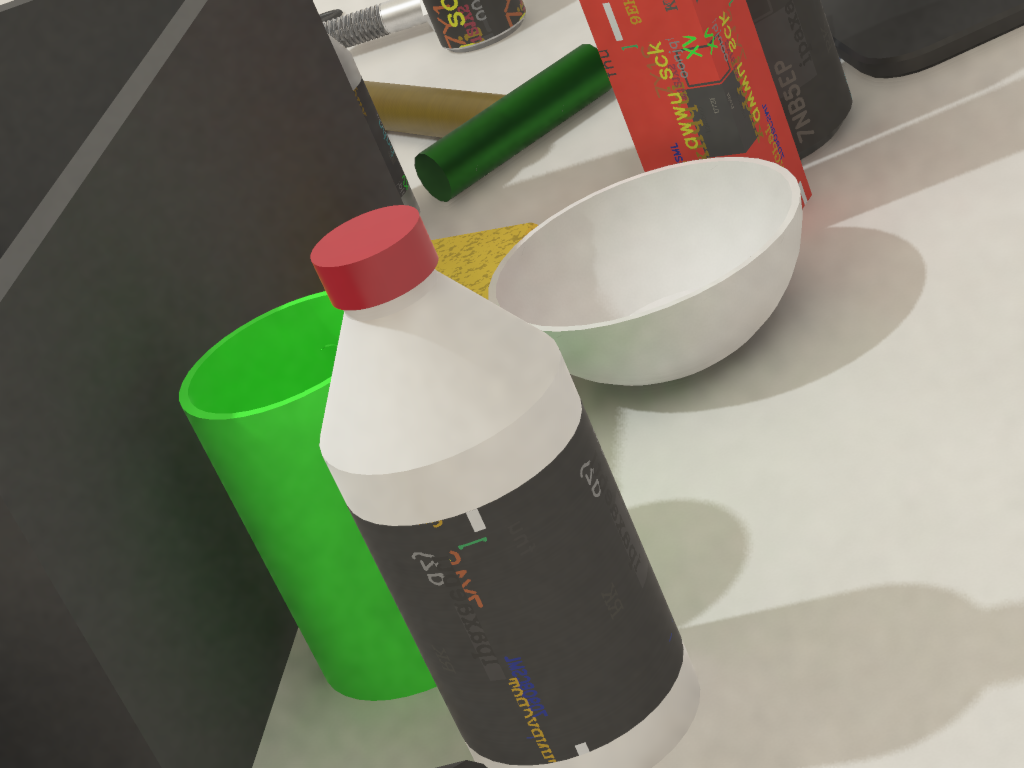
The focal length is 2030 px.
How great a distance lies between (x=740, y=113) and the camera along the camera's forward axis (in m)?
0.784

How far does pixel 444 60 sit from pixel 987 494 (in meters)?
0.620

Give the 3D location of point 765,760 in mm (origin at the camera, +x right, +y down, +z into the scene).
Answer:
(68, 101, 547)

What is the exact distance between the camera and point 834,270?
2.525 ft

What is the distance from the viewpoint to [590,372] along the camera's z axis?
2.375 feet

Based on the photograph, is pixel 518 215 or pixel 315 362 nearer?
pixel 315 362

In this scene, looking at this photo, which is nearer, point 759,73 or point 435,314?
point 435,314

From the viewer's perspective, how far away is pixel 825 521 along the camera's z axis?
2.071ft

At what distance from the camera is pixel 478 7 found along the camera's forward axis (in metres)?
1.141

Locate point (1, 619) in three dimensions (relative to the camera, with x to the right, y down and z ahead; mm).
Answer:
(-140, 65, 558)

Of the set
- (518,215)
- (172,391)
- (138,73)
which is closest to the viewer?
(172,391)

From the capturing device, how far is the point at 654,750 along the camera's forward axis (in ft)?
1.840

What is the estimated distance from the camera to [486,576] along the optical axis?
0.525 meters

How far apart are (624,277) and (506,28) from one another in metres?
0.391

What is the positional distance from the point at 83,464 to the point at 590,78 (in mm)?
481

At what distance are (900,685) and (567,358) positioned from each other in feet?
0.685

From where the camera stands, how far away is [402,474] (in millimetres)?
512
